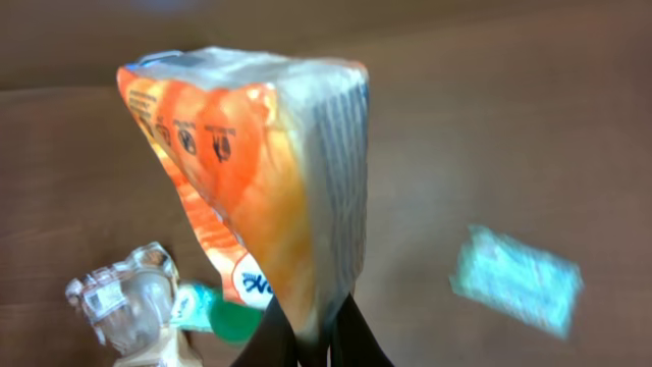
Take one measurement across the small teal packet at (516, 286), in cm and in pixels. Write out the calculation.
True span ≈ 8.3 cm
Endpoints: (506, 312), (532, 249)
Span in pixels = √((532 - 506)² + (312 - 249)²) = 68 px
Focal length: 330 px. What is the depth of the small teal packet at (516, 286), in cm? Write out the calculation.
Distance from the camera = focal length · true span / span in pixels = 330 · 8.3 / 68 = 40.3 cm
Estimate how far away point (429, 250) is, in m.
0.426
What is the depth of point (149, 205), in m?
0.527
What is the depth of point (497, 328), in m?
0.393
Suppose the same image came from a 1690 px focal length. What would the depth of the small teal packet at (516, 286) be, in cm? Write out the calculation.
Distance from the camera = focal length · true span / span in pixels = 1690 · 8.3 / 68 = 206.3 cm
